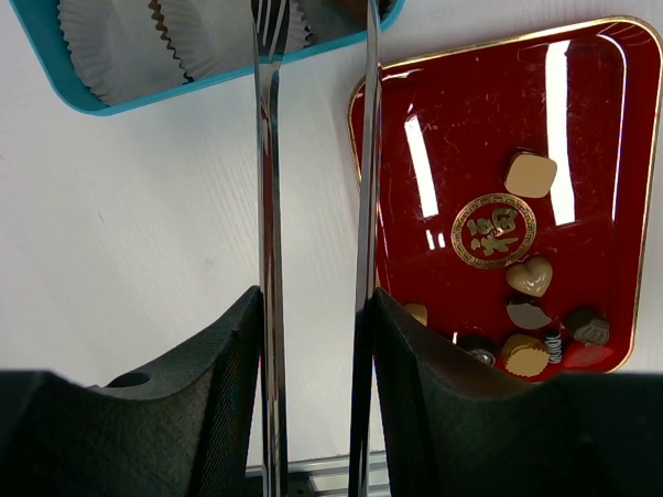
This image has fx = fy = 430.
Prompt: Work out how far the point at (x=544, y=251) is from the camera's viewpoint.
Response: about 0.296 m

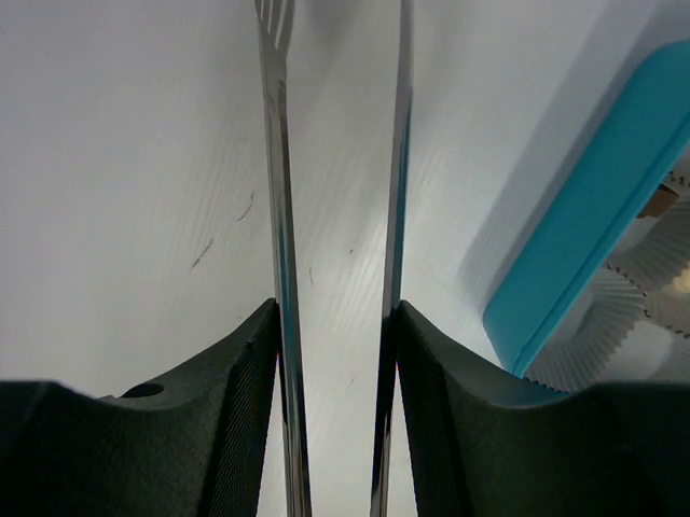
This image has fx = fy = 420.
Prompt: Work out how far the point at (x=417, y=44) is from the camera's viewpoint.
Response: about 0.207 m

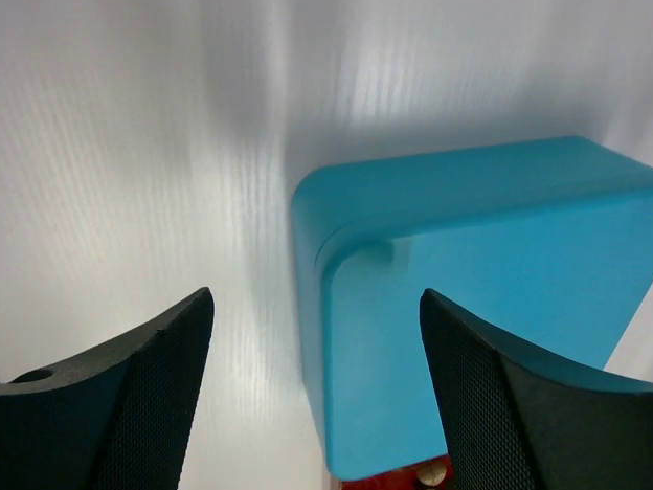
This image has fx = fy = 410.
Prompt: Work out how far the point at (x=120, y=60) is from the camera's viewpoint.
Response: about 0.153 m

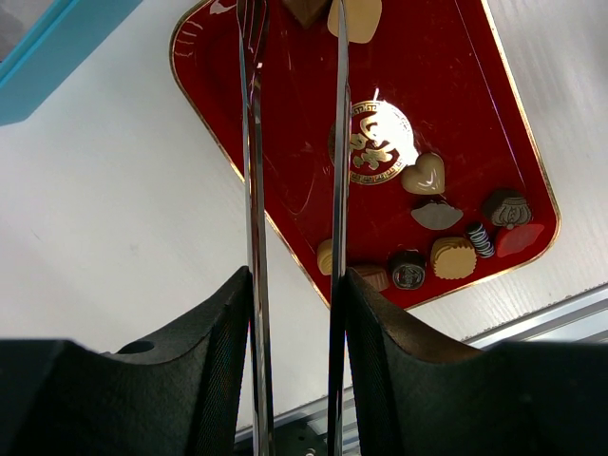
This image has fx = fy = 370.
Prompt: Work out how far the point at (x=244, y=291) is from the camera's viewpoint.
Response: about 0.117 m

